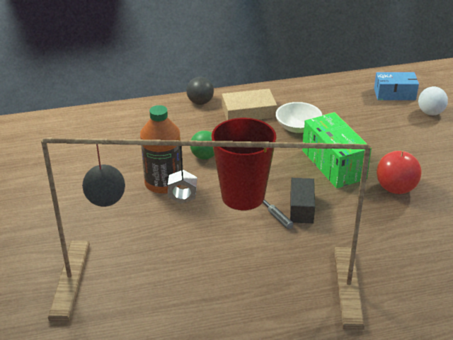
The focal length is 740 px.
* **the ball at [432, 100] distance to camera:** 1.45 m
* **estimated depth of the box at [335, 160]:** 1.28 m
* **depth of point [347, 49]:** 3.57 m
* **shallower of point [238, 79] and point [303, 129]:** Point [303, 129]
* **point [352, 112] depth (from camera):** 1.50 m
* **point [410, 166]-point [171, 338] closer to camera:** Point [171, 338]
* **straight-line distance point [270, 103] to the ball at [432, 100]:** 0.32 m
